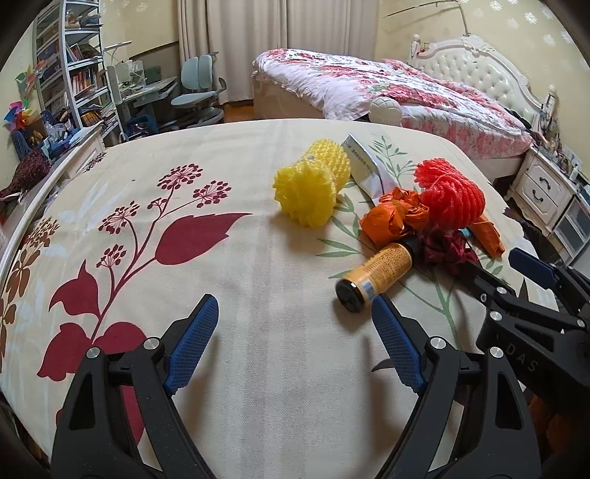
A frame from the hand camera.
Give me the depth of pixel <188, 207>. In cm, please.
19.6
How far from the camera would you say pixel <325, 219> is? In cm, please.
16.3
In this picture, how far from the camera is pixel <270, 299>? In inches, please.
5.4
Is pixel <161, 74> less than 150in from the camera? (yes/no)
yes
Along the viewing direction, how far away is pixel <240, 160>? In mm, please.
253
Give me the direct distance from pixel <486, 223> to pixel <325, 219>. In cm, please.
15.4
